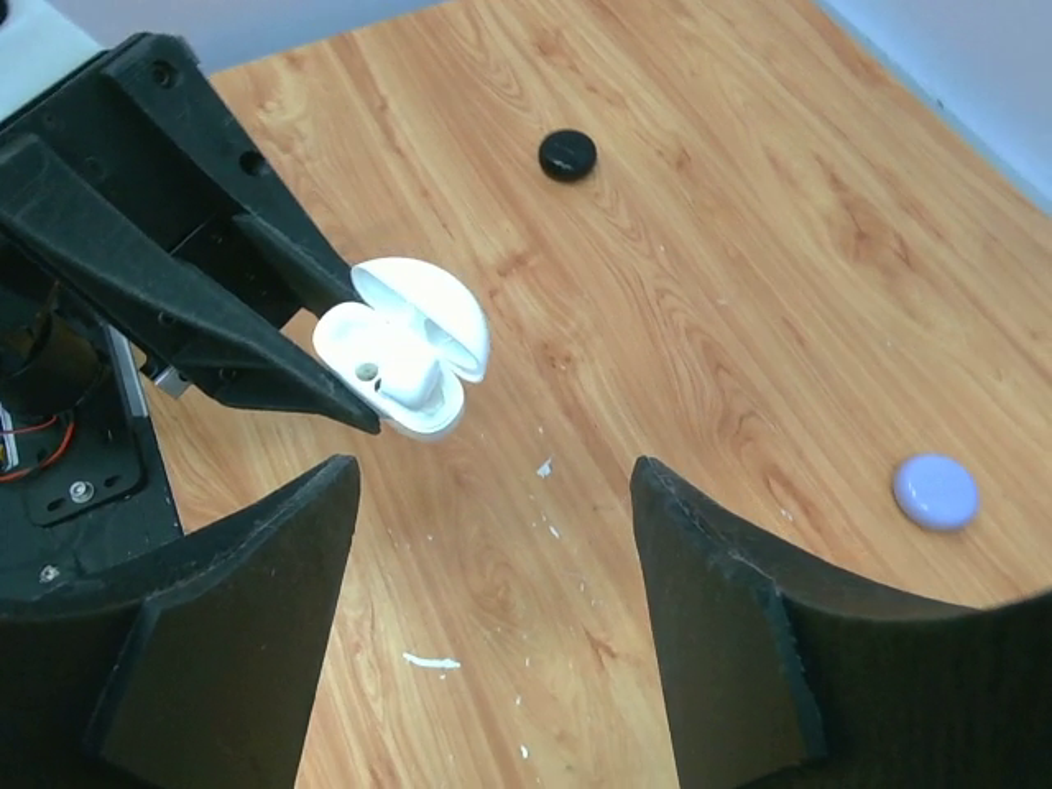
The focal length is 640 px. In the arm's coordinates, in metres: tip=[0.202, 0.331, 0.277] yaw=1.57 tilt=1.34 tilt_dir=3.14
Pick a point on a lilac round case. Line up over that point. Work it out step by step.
Lilac round case: pixel (934, 493)
Going straight down, the gripper lands at: (497, 625)
Error right in the image ≈ 0.276 m
Error up in the image ≈ 0.076 m
Image right, in the arm's axes = (cos(yaw), sin(yaw)) = (cos(1.57), sin(1.57)) = (0.001, 1.000)
Image up, in the arm's axes = (-sin(yaw), cos(yaw)) = (-1.000, 0.001)
Move = error right × image right + error up × image up = 0.276 × (0.001, 1.000) + 0.076 × (-1.000, 0.001) = (-0.076, 0.276) m
New position = tip + move = (0.202, 0.331) + (-0.076, 0.276) = (0.126, 0.607) m
Distance to move = √((-0.076)² + 0.276²) = 0.286 m
Already lined up (within 0.02 m)? 0.286 ≥ 0.02, so no
